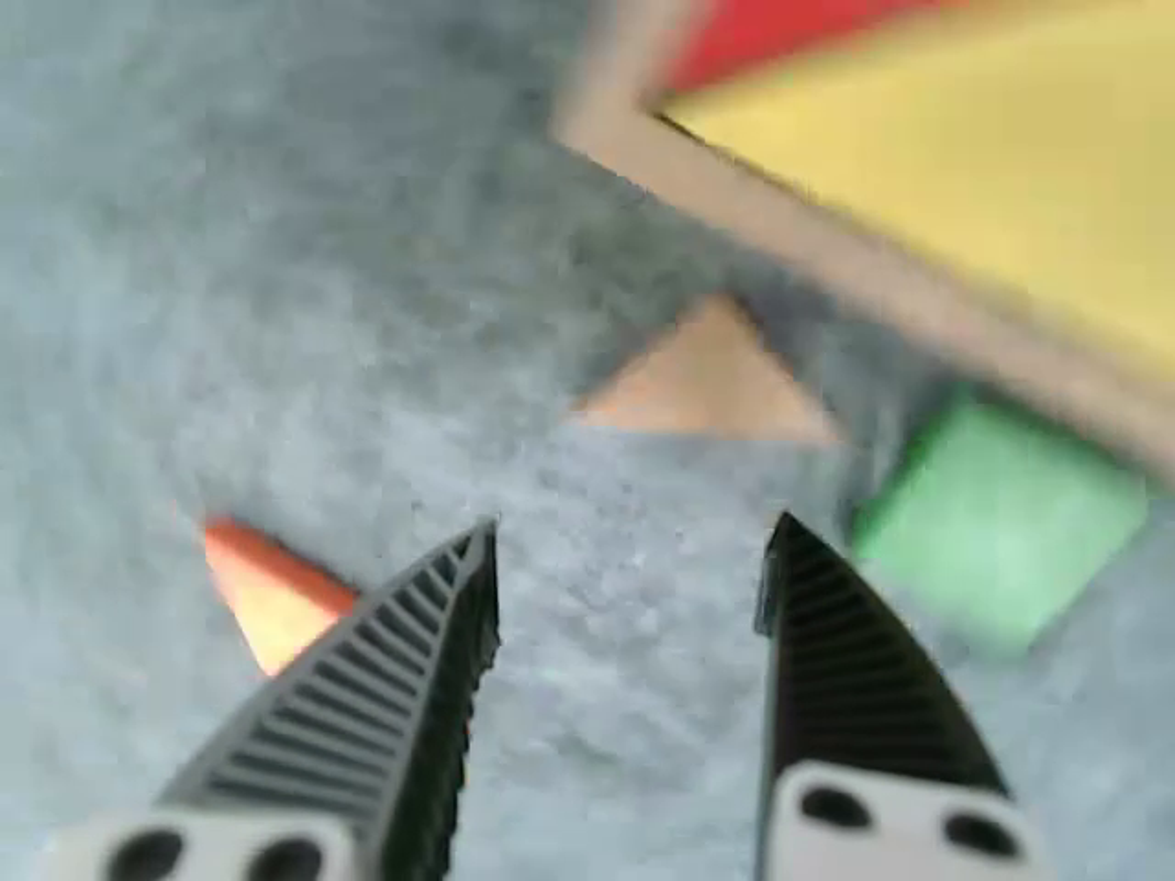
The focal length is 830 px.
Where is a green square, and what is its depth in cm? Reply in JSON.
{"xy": [992, 516], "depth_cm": 14.0}
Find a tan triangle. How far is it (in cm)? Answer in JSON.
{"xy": [707, 377], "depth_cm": 14.6}
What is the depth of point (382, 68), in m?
0.137
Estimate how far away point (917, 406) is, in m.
0.143
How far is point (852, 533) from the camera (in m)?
0.153
